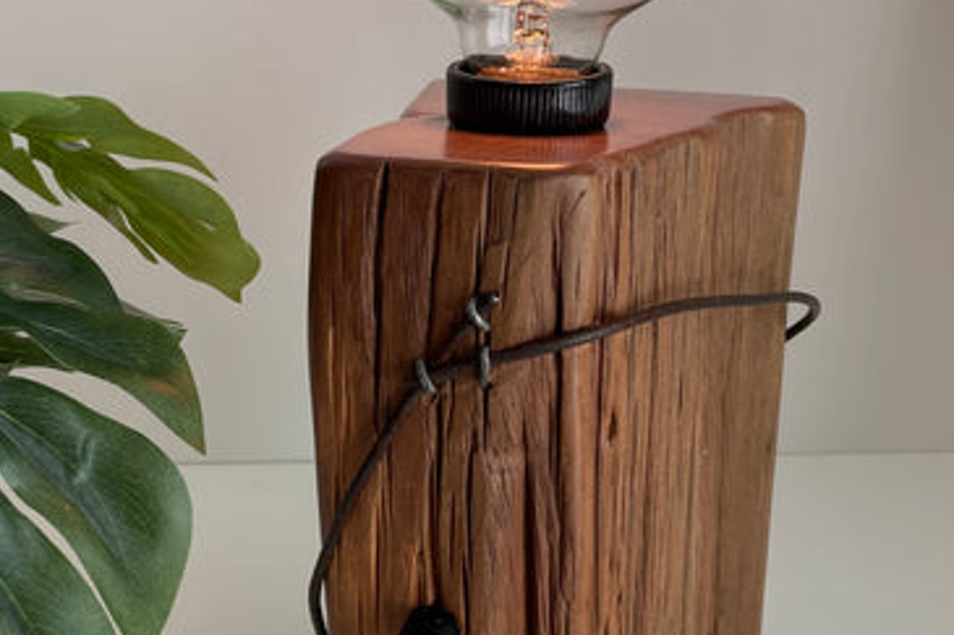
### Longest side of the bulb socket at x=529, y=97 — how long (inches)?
1.6 inches

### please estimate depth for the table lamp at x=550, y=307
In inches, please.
24.7 inches

